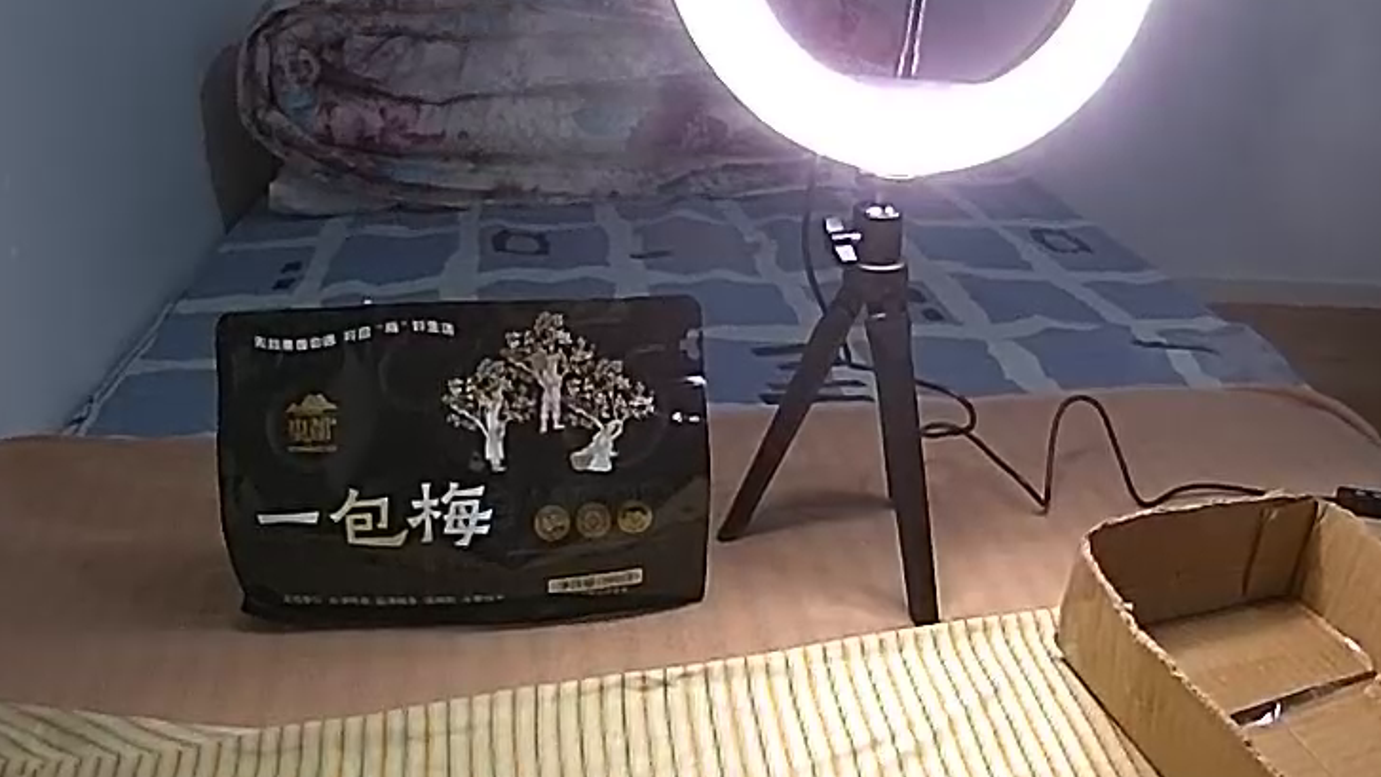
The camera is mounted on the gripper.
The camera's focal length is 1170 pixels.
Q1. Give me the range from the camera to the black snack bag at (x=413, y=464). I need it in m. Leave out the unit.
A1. 0.552

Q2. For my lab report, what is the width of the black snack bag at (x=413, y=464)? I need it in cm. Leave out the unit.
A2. 15.3

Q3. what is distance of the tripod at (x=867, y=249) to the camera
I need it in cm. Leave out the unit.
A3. 54.5

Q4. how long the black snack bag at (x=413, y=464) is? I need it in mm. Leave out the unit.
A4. 237

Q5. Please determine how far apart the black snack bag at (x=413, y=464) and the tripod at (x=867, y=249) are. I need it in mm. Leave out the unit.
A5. 240

